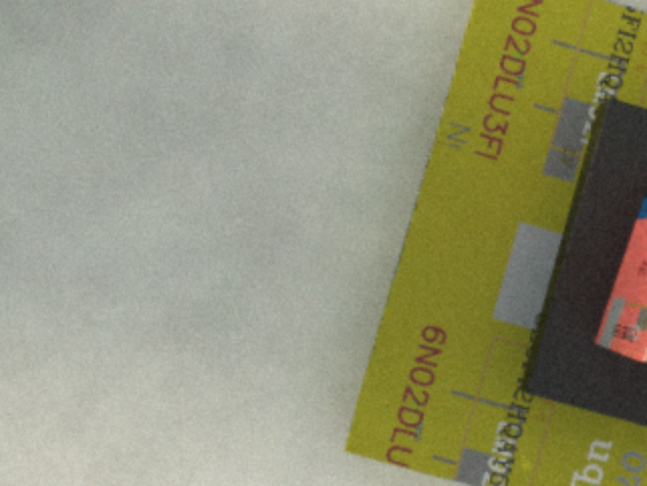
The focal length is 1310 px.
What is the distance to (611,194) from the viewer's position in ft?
1.596

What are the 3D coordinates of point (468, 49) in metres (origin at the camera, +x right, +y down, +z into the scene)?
(0.058, -0.077, 0.514)

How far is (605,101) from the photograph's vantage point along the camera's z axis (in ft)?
1.618

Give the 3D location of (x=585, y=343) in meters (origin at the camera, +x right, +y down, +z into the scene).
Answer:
(0.099, 0.038, 0.486)

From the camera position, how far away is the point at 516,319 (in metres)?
0.512

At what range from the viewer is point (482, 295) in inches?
20.19

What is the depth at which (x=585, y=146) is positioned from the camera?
51.2 centimetres

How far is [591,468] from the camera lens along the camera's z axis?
510 millimetres

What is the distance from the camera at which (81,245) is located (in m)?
0.547

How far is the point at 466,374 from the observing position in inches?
20.18

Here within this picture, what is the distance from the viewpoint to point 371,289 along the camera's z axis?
542 millimetres
